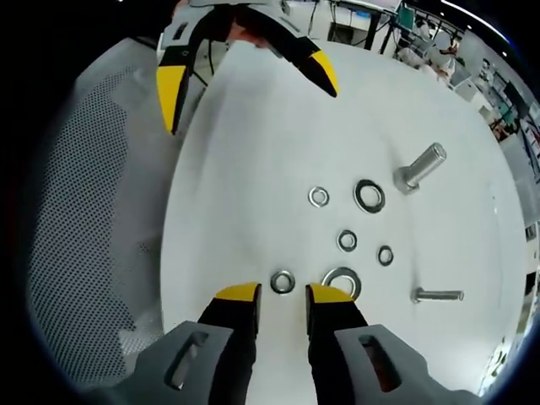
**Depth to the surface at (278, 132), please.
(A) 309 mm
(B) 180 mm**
B

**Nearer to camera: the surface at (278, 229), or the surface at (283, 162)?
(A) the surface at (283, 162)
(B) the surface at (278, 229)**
B

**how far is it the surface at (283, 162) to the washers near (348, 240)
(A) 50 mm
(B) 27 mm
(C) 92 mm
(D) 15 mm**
C

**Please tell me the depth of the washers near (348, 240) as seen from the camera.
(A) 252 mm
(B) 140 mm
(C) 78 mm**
B

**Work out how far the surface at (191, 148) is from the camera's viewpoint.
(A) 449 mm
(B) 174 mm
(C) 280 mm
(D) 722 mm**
B

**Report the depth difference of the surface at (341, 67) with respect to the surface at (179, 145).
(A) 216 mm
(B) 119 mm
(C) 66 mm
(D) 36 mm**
C

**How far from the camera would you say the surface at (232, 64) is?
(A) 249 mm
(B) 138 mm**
A

